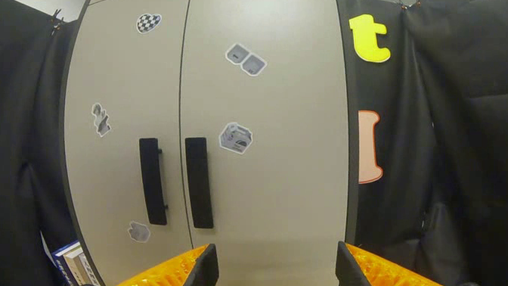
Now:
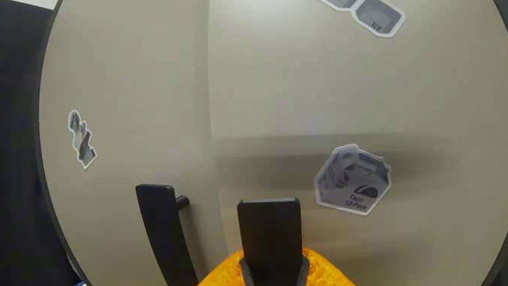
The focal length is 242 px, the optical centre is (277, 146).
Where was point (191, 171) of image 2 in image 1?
[170, 131]
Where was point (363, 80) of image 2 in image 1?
[242, 95]
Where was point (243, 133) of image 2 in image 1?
[189, 117]
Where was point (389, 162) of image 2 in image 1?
[252, 131]
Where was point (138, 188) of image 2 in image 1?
[140, 140]
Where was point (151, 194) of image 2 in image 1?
[147, 144]
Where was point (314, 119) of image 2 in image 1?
[219, 112]
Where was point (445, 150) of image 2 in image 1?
[282, 126]
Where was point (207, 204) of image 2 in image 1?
[171, 152]
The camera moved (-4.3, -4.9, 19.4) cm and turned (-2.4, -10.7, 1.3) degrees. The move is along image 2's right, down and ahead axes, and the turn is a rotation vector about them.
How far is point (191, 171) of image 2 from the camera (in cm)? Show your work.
Match in image 1: (170, 131)
Lens distortion: too large to triangulate
Depth by eye ≈ 16.3 cm
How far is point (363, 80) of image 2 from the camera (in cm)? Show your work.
Match in image 1: (242, 95)
Lens distortion: too large to triangulate
Depth by eye ≈ 13.5 cm
